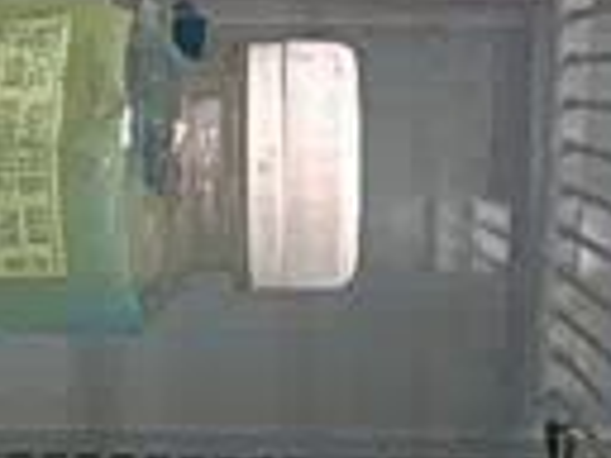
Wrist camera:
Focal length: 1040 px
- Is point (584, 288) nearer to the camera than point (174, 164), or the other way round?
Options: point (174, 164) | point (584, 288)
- point (174, 164)
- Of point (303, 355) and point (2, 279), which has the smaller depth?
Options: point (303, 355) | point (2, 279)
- point (2, 279)
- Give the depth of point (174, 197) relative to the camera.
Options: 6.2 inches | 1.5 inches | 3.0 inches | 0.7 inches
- 6.2 inches
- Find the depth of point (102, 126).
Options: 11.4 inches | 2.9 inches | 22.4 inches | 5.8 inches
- 5.8 inches
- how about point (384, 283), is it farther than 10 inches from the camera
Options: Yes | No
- Yes
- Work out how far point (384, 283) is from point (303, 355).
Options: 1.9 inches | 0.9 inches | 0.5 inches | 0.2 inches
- 1.9 inches
